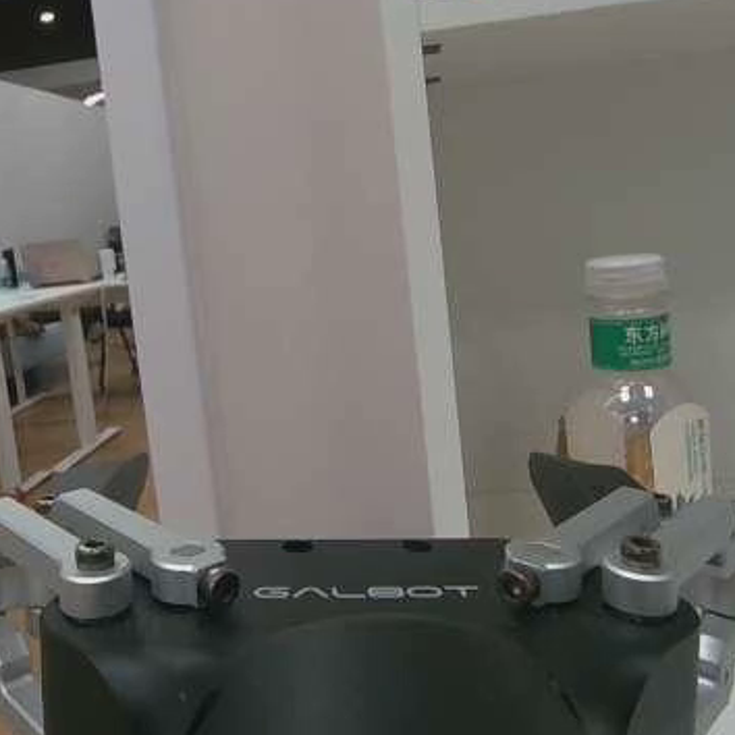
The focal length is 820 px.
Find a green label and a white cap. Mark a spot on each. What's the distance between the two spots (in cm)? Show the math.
Green label: at (623, 343), depth ≈ 41.9 cm
White cap: at (615, 279), depth ≈ 41.9 cm
Difference in the image plane ≈ 3.3 cm
Depth difference = 41.9 - 41.9 = 0.0 cm
Straight-line distance = √(difference in the image plane² + depth difference²) = √(3.3² + 0.0²) = 3.3 cm
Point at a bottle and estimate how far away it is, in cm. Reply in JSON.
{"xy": [634, 420], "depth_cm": 41.3}
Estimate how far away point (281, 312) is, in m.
0.687
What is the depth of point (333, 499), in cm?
69.8
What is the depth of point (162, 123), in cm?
67.5
